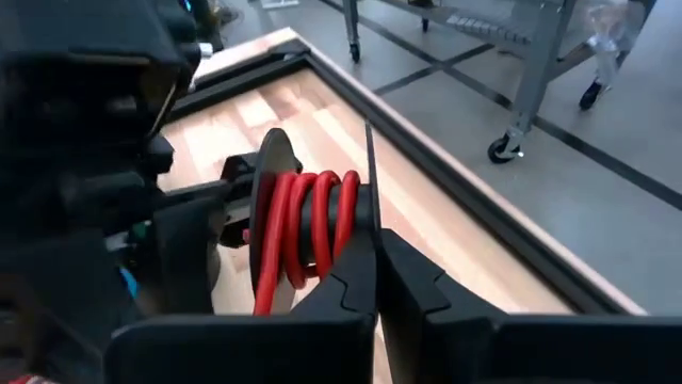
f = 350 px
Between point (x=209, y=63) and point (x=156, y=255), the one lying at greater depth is point (x=209, y=63).
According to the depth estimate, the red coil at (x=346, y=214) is 4.4 inches from the camera.
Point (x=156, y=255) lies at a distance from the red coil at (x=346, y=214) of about 2.7 inches.
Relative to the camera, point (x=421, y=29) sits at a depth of 95.0 inches.
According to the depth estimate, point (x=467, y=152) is 59.4 inches from the camera.
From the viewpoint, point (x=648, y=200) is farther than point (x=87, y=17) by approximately 44.1 inches.
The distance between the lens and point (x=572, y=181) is 51.7 inches.
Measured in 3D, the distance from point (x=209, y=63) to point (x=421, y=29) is 84.7 inches.
